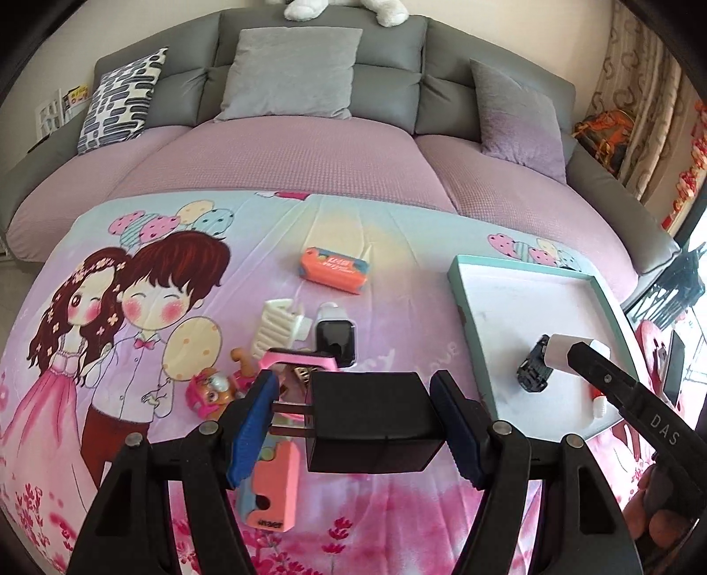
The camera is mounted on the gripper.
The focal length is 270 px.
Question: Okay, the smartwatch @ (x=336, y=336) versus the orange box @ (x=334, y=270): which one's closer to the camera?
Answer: Should be the smartwatch.

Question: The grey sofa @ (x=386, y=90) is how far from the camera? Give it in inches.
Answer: 27.0 inches, roughly.

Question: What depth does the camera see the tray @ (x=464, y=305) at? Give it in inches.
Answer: Estimated at 10.1 inches.

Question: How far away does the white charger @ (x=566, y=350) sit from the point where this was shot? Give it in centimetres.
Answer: That's 14.1 centimetres.

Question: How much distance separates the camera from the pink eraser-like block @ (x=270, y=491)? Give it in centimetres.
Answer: Looks like 14.4 centimetres.

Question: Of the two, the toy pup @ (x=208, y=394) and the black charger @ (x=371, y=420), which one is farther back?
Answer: The more distant is the toy pup.

